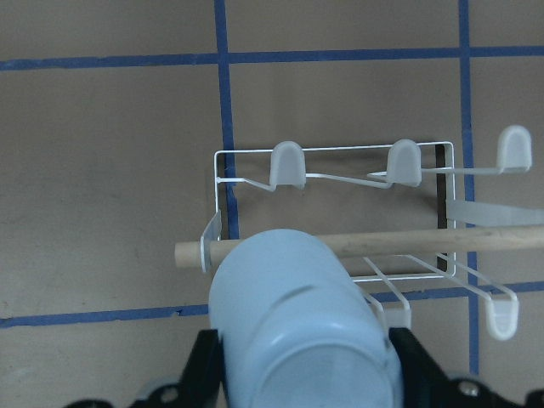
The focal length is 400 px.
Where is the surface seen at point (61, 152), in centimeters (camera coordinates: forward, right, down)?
(36.7, -19.7, -4.8)

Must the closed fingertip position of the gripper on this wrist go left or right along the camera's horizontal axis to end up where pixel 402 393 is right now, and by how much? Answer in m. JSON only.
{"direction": "right", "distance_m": 0.033}

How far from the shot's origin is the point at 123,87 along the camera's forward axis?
366mm

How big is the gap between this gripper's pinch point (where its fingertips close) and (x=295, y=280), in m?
0.026

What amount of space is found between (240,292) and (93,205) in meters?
0.257

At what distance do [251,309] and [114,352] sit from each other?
11.23 inches

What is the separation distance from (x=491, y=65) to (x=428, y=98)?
2.82 inches

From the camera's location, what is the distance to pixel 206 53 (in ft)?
1.213

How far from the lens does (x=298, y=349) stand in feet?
0.452

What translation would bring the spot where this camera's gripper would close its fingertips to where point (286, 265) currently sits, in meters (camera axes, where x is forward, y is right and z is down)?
(0.014, -0.006, -0.031)

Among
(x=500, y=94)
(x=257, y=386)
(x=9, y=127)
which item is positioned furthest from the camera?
(x=500, y=94)

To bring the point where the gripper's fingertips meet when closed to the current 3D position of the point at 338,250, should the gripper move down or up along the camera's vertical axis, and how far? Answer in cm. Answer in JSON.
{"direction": "up", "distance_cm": 3.3}

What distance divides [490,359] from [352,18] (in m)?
0.372

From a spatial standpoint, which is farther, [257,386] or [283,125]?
[283,125]

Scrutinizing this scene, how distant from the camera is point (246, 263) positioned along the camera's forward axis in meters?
0.185

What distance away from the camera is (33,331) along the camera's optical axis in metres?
0.376

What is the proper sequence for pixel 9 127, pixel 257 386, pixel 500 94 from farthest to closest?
1. pixel 500 94
2. pixel 9 127
3. pixel 257 386

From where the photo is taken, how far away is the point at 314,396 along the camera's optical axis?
5.41 inches

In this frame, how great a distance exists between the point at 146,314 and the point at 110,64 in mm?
238

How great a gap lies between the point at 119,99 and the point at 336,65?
0.678 feet

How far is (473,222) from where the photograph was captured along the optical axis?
0.345 meters

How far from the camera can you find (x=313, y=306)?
0.148m

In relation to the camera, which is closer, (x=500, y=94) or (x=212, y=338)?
(x=212, y=338)

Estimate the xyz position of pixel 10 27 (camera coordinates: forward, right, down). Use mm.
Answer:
(355, -239, -160)

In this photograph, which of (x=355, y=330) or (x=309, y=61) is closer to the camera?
(x=355, y=330)

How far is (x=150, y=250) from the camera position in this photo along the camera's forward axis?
0.378 m

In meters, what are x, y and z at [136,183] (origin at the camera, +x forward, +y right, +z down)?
(0.373, -0.130, -0.020)
